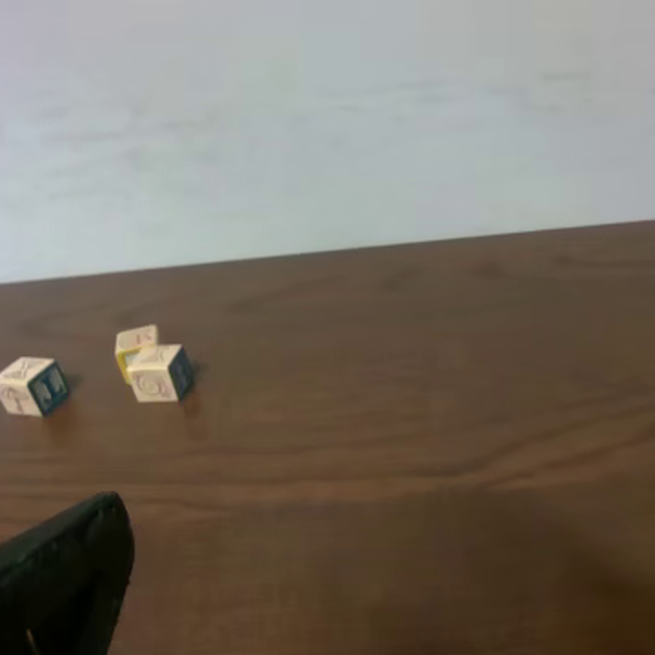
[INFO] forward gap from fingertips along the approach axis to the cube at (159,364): 28.1 centimetres
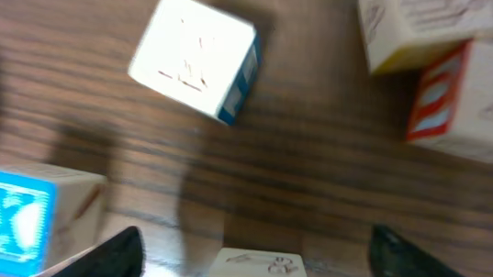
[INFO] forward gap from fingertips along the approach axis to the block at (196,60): 1.8 centimetres
